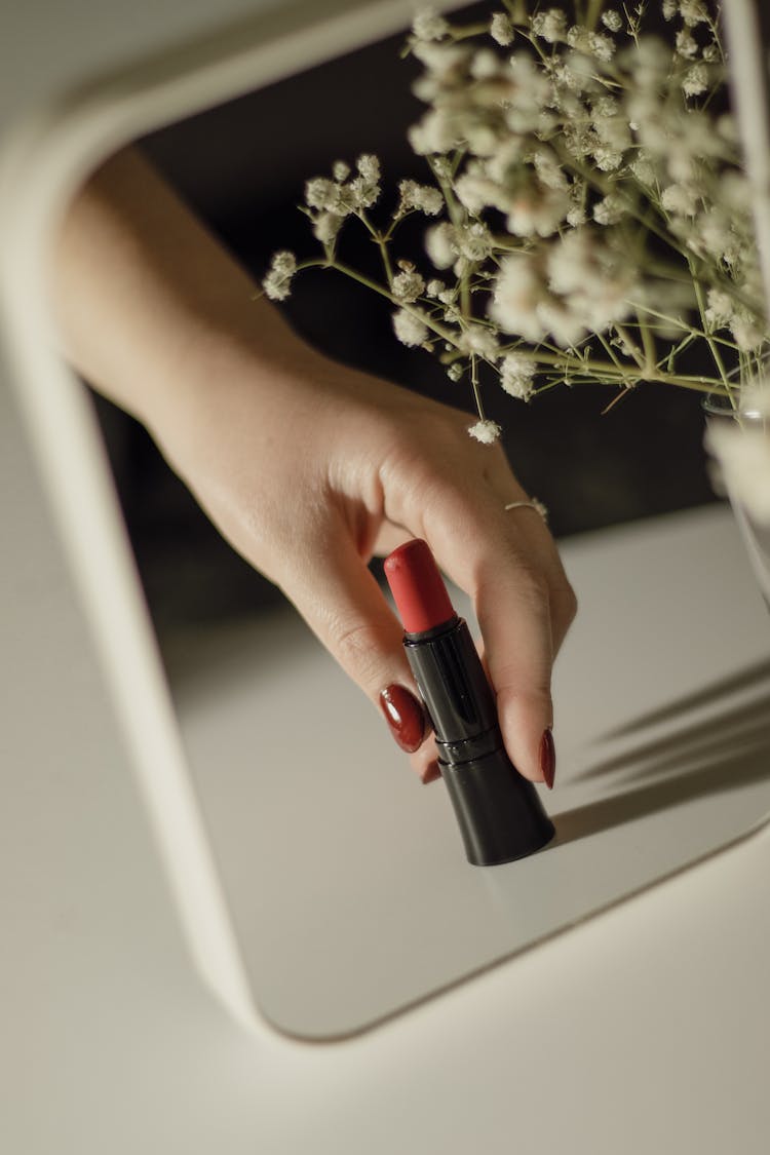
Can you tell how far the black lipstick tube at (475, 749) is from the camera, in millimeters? 411 mm.
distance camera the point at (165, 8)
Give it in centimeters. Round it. 47 cm.
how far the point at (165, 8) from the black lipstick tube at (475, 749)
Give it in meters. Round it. 0.21 m.
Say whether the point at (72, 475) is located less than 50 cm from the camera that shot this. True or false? True.
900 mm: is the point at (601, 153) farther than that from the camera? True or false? False.
